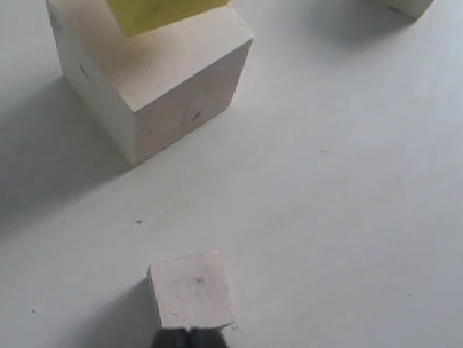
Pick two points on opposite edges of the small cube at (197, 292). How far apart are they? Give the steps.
Physical size ≈ 4.0 cm
Edges: (155, 302), (227, 286)
Size in pixels = √((227 − 155)² + (302 − 286)²) = 74 px
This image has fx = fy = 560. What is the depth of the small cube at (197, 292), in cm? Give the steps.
Distance from the camera = focal length × physical size ÷ size in pixels = 560 × 4.0 ÷ 74 = 30.3 cm
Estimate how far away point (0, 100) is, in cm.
36.0
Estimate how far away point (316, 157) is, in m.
0.37
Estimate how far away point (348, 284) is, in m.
0.35
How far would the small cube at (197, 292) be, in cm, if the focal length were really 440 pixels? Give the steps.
Distance from the camera = focal length × physical size ÷ size in pixels = 440 × 4.0 ÷ 74 = 23.8 cm
